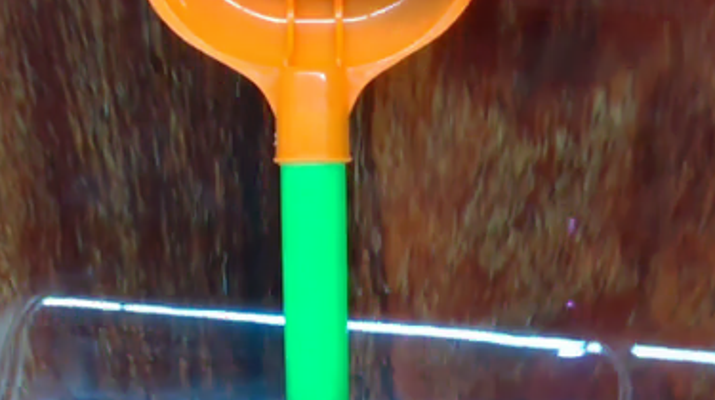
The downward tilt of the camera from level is 61 deg.
